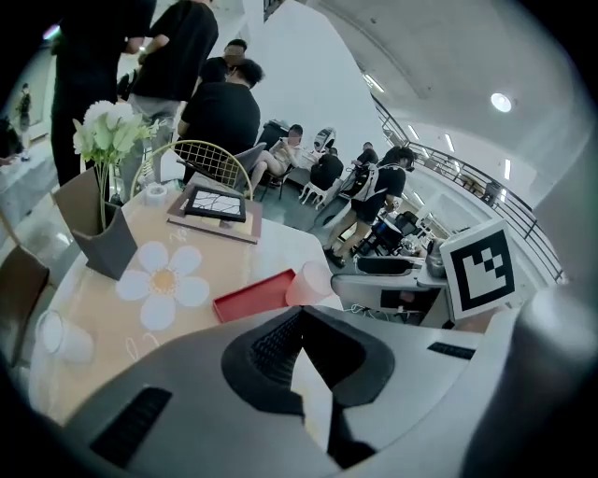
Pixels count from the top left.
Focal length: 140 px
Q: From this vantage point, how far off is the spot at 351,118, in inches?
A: 98.6 in
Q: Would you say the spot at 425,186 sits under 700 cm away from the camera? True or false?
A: true
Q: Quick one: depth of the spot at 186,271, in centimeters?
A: 22.2 cm
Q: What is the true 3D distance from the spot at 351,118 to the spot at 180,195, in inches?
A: 146.5 in
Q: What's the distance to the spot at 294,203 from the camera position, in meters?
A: 2.444 m
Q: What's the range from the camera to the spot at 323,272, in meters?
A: 0.280 m
